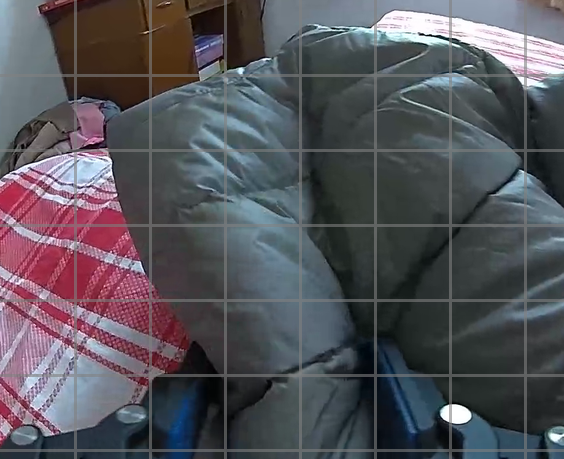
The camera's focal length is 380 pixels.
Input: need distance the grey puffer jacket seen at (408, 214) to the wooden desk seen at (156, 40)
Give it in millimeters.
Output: Estimated: 1448 mm.
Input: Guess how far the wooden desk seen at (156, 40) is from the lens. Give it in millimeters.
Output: 1265 mm from the camera.
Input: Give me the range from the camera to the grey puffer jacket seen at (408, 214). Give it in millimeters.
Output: Approximately 119 mm.
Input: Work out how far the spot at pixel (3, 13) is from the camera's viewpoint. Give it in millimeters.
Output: 1036 mm from the camera.
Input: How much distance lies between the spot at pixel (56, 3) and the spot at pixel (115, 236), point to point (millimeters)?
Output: About 1562 mm, straight-line.
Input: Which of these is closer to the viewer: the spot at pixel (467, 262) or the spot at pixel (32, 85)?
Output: The spot at pixel (467, 262), I think.
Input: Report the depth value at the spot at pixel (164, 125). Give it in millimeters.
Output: The depth is 135 mm.
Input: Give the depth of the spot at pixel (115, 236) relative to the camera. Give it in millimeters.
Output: Approximately 232 mm.
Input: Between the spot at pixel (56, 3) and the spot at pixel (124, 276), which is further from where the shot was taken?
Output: The spot at pixel (56, 3) is more distant.
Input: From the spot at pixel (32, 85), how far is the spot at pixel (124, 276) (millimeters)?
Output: Best guess: 1614 mm.
